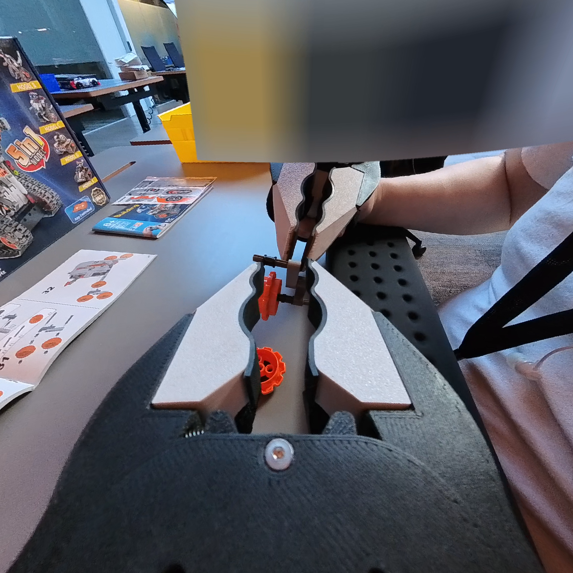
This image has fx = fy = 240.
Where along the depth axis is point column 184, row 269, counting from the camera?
30.7 centimetres
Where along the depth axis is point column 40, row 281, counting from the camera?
30.8 centimetres
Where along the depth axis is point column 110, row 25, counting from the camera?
463.2 centimetres
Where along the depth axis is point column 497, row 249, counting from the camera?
140.3 centimetres
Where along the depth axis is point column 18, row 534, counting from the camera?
14.2 centimetres
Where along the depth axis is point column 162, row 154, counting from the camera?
67.8 centimetres
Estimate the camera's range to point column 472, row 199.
29.9 centimetres
